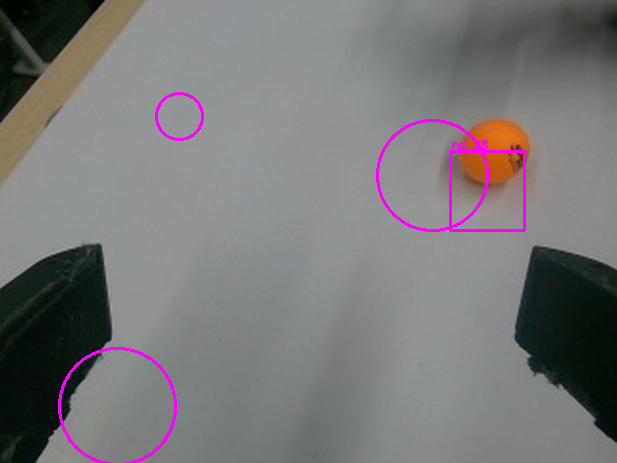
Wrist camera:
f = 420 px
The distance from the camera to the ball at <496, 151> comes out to 0.259 m.
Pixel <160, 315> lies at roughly 0.271 m from the camera.
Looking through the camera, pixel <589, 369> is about 0.078 m away.
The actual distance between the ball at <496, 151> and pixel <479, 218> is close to 0.043 m.
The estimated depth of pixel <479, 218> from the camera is 0.275 m.
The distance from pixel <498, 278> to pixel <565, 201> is 0.070 m.
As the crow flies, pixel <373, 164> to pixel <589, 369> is 0.242 m.
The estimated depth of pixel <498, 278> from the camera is 0.254 m.
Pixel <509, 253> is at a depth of 0.261 m.
